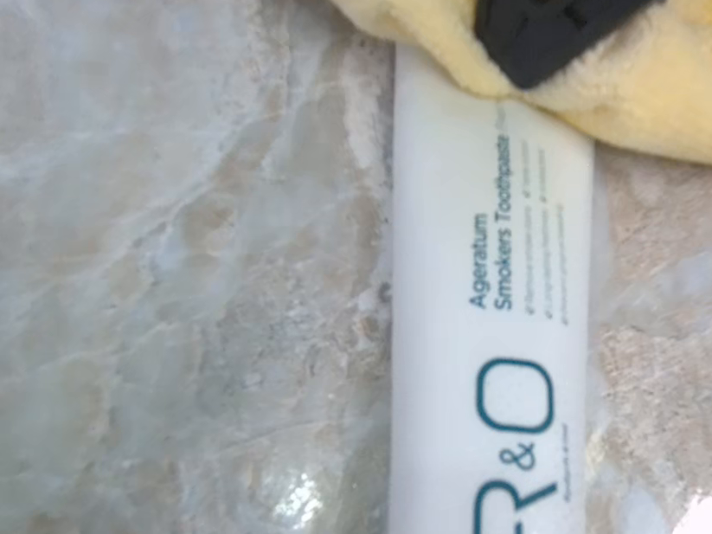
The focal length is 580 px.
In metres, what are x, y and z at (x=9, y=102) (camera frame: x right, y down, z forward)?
(-0.065, -0.029, 0.139)

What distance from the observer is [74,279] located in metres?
0.124

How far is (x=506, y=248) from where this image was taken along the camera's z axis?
0.329ft

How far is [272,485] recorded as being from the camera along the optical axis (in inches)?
4.20

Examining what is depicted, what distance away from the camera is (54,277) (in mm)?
124

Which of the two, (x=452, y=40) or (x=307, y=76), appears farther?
(x=307, y=76)

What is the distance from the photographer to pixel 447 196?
0.351ft

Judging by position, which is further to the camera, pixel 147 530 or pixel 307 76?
pixel 307 76

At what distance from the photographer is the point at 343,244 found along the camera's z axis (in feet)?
0.407

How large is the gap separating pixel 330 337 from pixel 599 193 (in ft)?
0.219

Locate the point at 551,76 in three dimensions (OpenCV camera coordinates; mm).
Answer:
(37, -33, 109)

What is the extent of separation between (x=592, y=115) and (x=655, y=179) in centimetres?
2.9

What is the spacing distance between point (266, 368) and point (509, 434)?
1.97 inches

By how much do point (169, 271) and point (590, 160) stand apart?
8.8cm

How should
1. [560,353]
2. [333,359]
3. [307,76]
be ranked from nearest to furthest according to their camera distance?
[560,353] < [333,359] < [307,76]

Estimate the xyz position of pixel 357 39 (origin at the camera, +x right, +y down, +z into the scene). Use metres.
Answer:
(0.002, -0.047, 0.143)

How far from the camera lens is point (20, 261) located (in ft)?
0.412

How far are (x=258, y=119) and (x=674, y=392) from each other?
0.338ft

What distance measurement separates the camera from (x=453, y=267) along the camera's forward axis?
0.327 ft

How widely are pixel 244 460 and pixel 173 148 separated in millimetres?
62

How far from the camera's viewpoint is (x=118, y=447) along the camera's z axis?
111mm

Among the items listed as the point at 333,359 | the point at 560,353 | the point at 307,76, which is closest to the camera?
the point at 560,353
